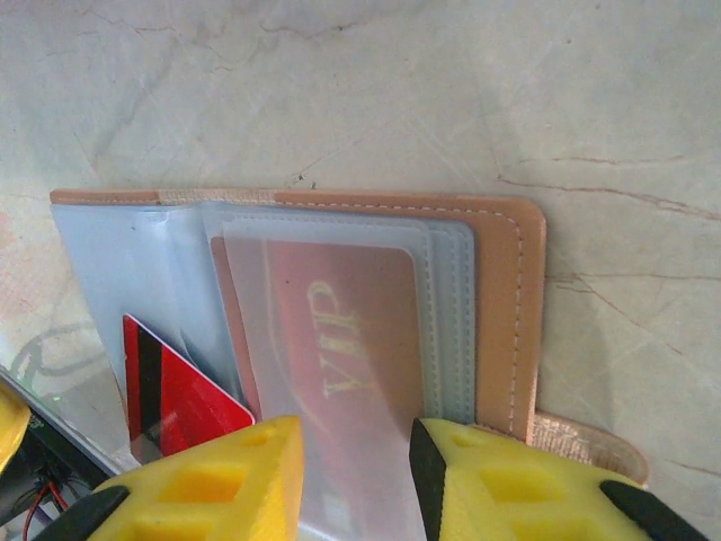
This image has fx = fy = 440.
How much is the distance from the spot at pixel (230, 419) to the spot at pixel (705, 360)? I need it in mm. Number only. 109
How much is the distance from the spot at pixel (489, 35) to the spot at pixel (113, 402)? I need it in mm. Number only. 227
How much is the distance from the spot at pixel (483, 245) to the spot at pixel (521, 365)? I need it in mm. Number only. 23
Please report the distance between the lens and the spot at pixel (230, 419). I need it in mm. Number only. 124
Can you tell how far the spot at pixel (483, 245) is from the camera? I need it in mm. Number only. 74
I'd like to know which is nearer the camera: the spot at pixel (113, 402) or the spot at pixel (521, 365). spot at pixel (521, 365)
how far away is the spot at pixel (705, 360) from the camera in this shot
I need it in mm. Number only. 66
Is the spot at pixel (489, 35) farther from the camera than the spot at pixel (205, 383), or is it the other way around? spot at pixel (205, 383)
